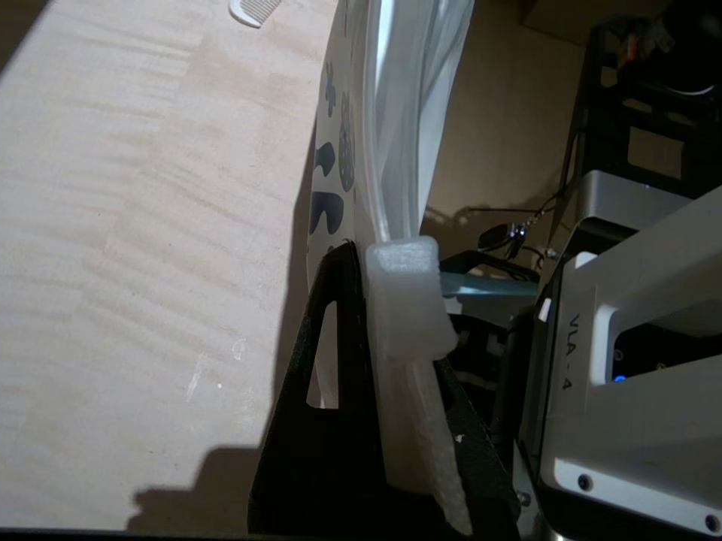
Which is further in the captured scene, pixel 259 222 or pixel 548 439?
pixel 548 439

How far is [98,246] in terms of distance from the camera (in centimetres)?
20.4

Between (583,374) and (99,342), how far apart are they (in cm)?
31.1

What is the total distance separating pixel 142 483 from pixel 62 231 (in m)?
0.113

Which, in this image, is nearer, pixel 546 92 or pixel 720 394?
pixel 720 394

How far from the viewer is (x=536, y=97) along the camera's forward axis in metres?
1.105

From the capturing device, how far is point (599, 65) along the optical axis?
49.8 centimetres

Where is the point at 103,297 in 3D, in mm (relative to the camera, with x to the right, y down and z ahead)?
(-110, 11, 198)

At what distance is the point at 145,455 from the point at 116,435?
0.047 feet

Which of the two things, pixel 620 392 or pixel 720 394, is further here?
pixel 620 392

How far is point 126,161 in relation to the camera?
0.723ft

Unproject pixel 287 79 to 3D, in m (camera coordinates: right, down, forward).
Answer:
(-0.040, -0.103, 0.260)

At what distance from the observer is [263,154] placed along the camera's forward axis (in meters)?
0.241

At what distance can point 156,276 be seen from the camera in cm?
20.8

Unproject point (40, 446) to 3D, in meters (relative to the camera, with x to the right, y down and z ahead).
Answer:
(-0.123, 0.068, 0.175)

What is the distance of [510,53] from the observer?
1128 mm

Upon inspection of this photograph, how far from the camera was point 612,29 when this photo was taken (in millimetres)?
510

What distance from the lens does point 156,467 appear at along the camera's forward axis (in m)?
0.184

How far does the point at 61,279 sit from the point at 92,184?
0.154ft

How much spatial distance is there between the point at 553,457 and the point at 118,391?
0.973 ft

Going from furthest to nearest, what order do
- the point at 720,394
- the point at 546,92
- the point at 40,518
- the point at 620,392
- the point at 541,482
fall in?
the point at 546,92 > the point at 541,482 > the point at 620,392 > the point at 720,394 > the point at 40,518

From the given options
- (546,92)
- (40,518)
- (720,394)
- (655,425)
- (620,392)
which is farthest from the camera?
(546,92)

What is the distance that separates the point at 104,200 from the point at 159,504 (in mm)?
132
